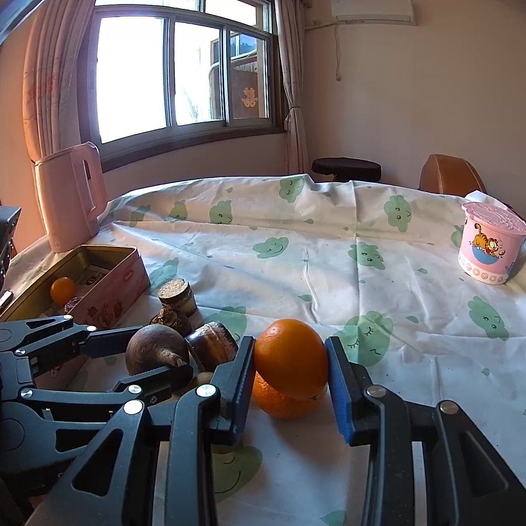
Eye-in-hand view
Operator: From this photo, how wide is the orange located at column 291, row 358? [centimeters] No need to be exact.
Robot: 4 centimeters
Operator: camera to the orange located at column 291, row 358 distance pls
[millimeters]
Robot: 100 millimeters
